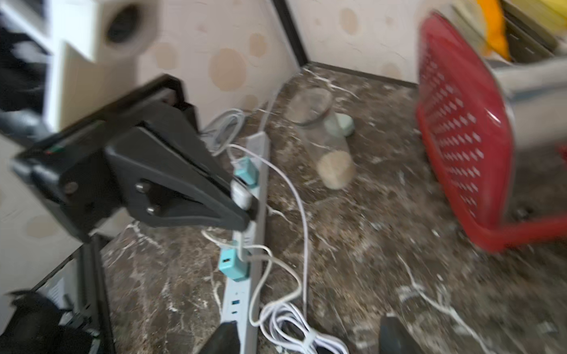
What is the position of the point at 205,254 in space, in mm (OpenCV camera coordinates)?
(-142, 135, 518)

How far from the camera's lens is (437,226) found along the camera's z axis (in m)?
0.353

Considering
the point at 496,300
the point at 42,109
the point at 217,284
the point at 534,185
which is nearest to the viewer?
the point at 42,109

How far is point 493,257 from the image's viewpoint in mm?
299

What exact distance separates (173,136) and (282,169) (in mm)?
408

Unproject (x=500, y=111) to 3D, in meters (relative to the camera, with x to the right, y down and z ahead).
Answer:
(0.180, -0.050, 0.207)

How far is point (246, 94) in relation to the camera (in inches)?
32.27

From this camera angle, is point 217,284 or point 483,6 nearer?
point 483,6

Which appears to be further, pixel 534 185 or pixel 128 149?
pixel 534 185

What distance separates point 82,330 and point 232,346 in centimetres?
55.0

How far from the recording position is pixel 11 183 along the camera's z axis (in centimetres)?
61.5

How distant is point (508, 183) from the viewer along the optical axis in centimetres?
23.0

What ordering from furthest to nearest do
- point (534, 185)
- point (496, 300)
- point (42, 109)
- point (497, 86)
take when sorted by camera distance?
point (496, 300), point (534, 185), point (497, 86), point (42, 109)

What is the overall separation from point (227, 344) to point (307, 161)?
0.474 metres

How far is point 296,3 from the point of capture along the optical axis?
2.376ft

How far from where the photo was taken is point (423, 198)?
385mm

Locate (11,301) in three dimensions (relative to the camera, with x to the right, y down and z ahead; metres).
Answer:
(-0.374, 0.162, 0.411)

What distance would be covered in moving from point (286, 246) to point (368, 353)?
0.190 meters

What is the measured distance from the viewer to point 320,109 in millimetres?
366

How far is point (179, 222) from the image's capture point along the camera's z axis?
17.9cm

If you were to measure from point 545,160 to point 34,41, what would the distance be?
1.231 feet

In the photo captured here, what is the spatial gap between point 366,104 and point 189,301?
49.1 centimetres

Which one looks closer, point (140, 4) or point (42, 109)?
point (140, 4)
